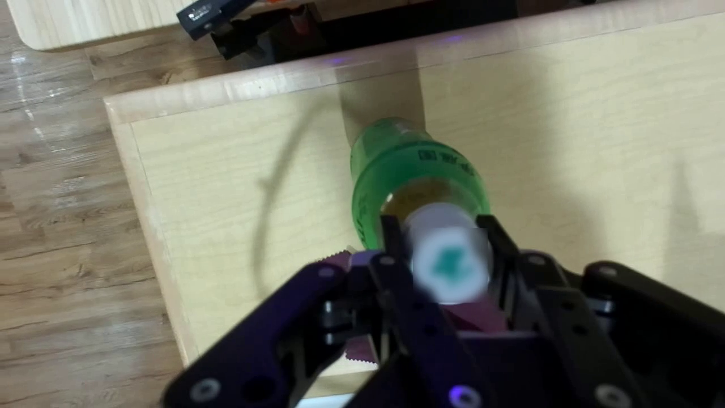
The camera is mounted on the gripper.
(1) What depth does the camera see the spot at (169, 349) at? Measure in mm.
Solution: 1338 mm
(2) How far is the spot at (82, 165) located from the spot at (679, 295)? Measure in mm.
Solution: 1457 mm
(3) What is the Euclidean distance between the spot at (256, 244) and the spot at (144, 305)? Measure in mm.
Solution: 1141 mm
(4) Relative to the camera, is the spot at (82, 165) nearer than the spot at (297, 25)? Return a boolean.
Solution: False
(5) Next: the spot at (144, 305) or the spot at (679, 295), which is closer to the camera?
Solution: The spot at (679, 295)
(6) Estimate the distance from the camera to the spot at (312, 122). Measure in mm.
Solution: 353 mm
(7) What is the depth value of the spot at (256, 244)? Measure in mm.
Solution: 377 mm
